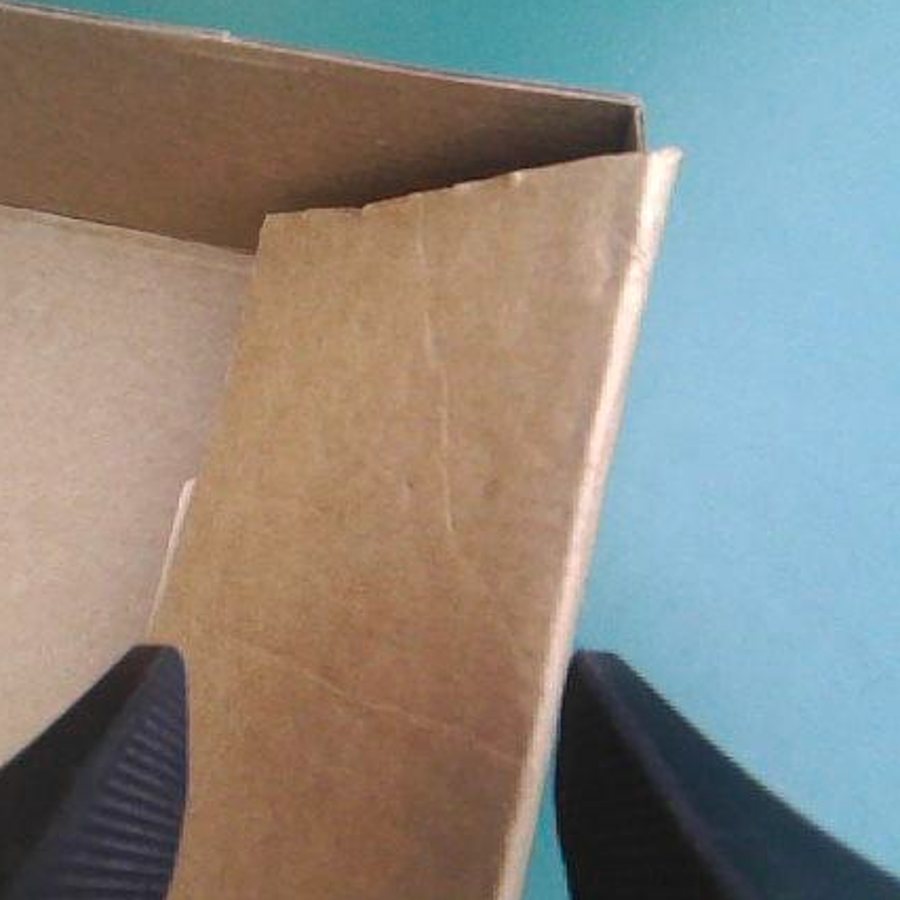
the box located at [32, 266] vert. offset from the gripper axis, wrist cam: 2.1 cm up
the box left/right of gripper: left
